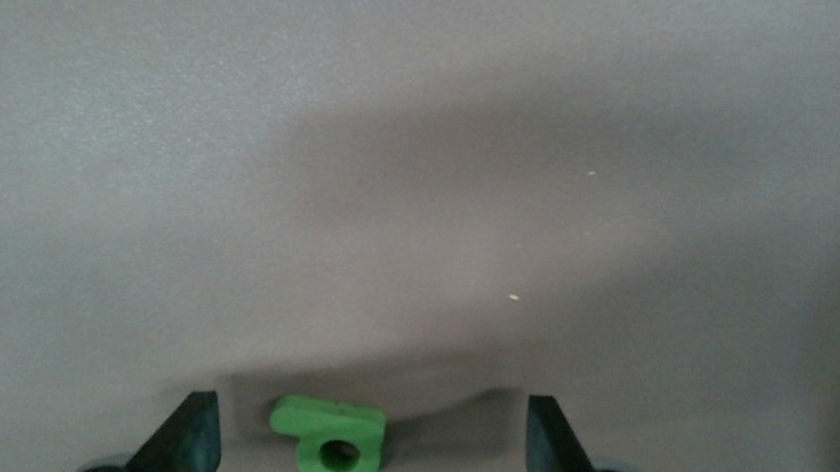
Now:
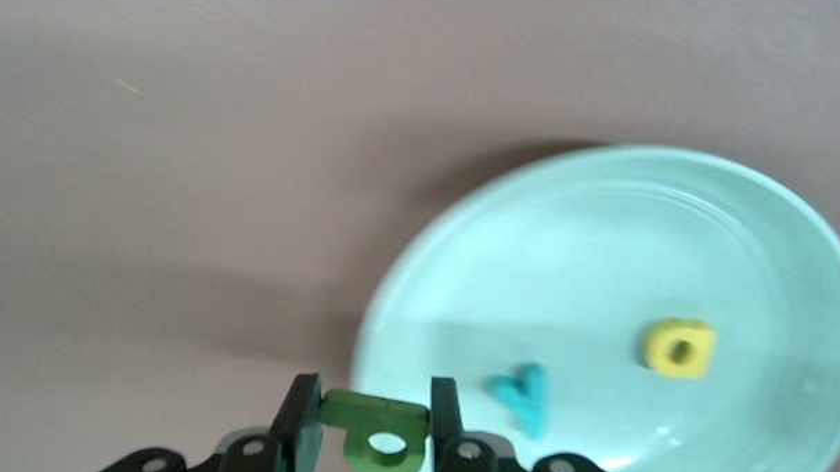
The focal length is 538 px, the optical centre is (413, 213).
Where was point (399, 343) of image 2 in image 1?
out of view
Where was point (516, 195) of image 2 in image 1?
out of view
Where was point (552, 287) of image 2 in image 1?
out of view
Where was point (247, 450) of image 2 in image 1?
on the gripper
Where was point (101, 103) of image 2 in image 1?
[487, 328]
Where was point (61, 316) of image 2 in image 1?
out of view
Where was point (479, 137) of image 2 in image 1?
out of view
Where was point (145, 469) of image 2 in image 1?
on the gripper
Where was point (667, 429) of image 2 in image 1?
out of view
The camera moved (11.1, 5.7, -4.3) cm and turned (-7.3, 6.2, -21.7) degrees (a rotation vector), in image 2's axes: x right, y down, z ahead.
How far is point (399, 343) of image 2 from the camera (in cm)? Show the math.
Same point in image 1: out of view, so can't triangulate
Estimated depth ≈ 21.3 cm
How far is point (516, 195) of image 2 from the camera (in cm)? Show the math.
Same point in image 1: out of view, so can't triangulate
Estimated depth ≈ 19.3 cm
